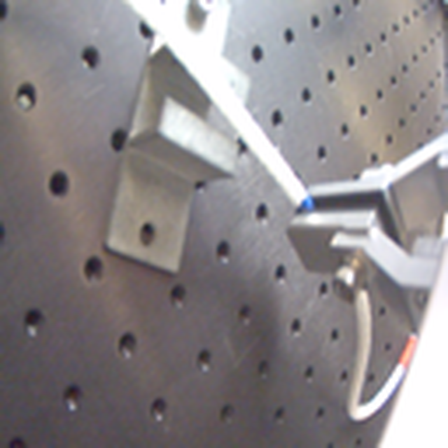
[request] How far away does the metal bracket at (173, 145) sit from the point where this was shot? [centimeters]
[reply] About 11.0 centimeters
